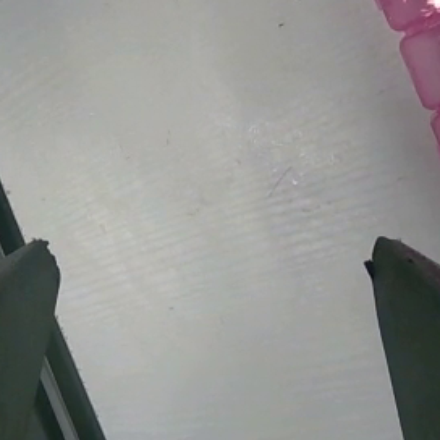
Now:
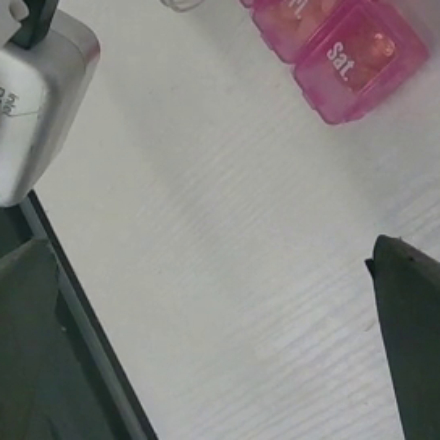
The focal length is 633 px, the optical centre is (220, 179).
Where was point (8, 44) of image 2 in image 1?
out of view
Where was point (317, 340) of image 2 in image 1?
[362, 426]
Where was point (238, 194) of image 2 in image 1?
[309, 265]
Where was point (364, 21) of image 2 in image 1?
out of view
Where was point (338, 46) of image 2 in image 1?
out of view
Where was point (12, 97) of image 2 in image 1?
out of view
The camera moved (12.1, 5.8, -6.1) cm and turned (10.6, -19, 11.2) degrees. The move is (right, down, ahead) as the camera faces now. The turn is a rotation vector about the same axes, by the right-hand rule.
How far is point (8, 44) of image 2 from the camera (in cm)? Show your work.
Same point in image 1: out of view, so can't triangulate
Depth by eye ≈ 11.5 cm
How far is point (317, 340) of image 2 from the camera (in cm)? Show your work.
Same point in image 1: (362, 426)
Lens distortion: small
Corrected for the turn = (362, 426) rotated by (-10.6, 19, -11.2) degrees = (716, 565)
Parallax in x = 716 - 317 = 399 px
Pixels from centre = 716 - 220 = 496 px
Depth = (focal length * move right - pixels from centre * move ahead) / parallax = (633 * 12.1 - 496 * (-6.1)) / 399 = (7659.3 - (-3025.6)) / 399 = 10684.9 / 399 = 26.8 cm
